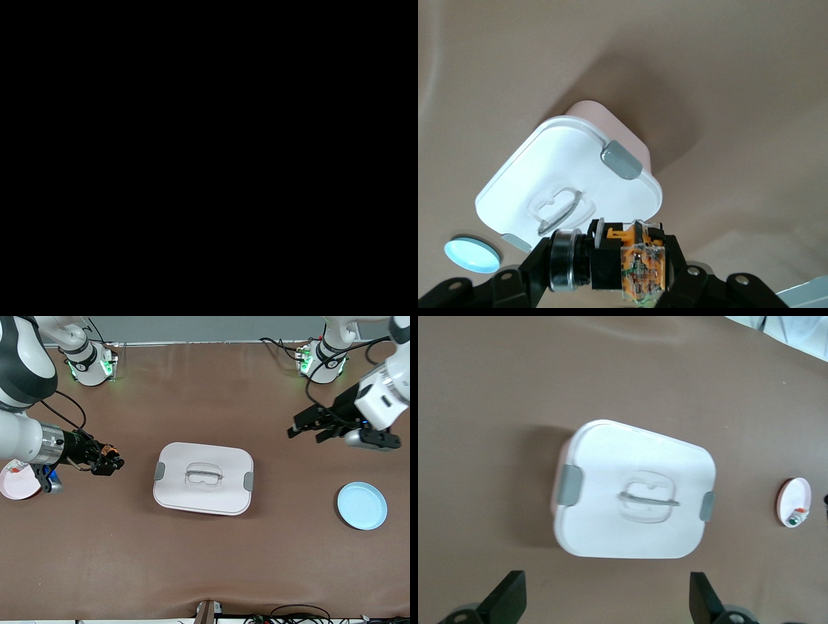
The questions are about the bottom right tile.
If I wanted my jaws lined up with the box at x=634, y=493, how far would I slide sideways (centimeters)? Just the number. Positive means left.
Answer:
-2.6
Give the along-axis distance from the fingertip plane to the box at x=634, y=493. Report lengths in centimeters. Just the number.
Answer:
34.6
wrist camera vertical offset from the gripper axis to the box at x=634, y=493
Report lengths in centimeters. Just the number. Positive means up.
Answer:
1.1
